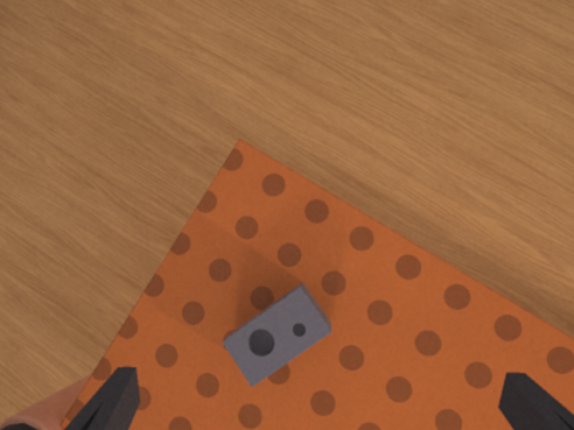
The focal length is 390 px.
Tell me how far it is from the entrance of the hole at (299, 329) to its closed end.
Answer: 9 millimetres.
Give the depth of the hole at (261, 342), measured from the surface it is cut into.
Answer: 18 millimetres.
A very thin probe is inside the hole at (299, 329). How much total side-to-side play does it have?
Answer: 13 millimetres.
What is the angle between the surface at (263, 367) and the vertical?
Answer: 90°.
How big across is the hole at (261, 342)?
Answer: 27 millimetres.
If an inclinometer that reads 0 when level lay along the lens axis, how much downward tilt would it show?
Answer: 83°.
